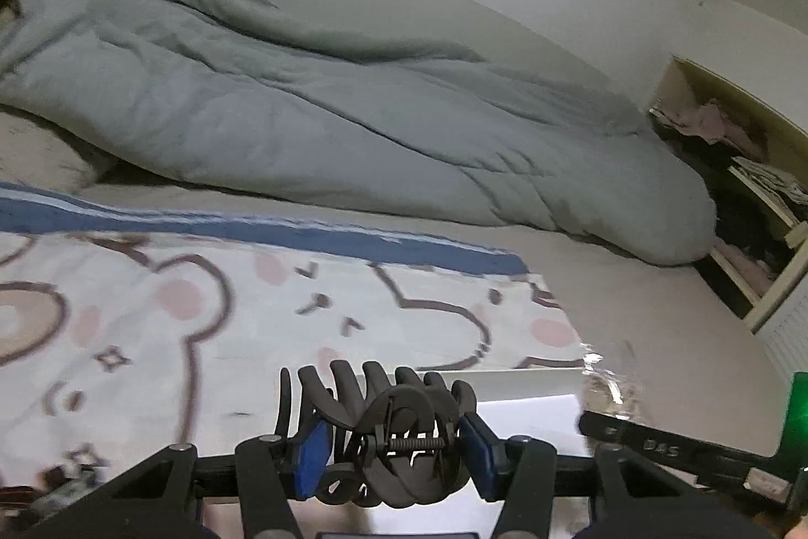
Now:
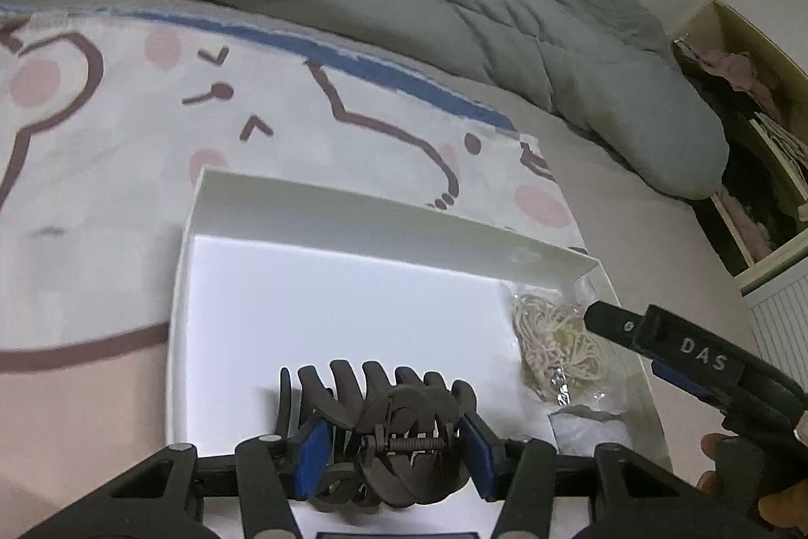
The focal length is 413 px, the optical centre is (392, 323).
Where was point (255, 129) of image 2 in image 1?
[351, 327]
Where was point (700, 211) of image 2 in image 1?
[703, 268]
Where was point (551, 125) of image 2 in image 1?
[556, 243]
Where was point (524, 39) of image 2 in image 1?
[519, 179]
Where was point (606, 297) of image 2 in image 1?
[605, 391]
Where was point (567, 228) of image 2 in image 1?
[573, 344]
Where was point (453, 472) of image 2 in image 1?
on the gripper
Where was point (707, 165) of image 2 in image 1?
[699, 226]
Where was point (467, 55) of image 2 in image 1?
[478, 207]
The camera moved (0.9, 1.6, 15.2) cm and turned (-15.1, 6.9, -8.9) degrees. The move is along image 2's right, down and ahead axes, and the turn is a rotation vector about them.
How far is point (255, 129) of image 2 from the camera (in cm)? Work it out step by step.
Match in image 1: (351, 327)
Lens distortion: too large to triangulate
Estimated depth ≈ 24.4 cm
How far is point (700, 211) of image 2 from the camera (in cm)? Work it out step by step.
Match in image 1: (703, 268)
Lens distortion: too large to triangulate
Estimated depth ≈ 81.2 cm
